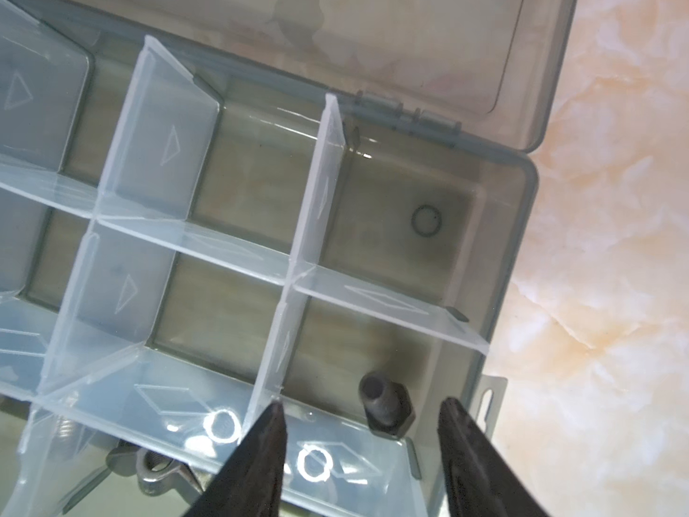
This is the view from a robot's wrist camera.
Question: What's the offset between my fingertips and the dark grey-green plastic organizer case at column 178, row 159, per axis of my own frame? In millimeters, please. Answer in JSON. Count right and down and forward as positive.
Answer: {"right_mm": -81, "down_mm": -52, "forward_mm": 82}

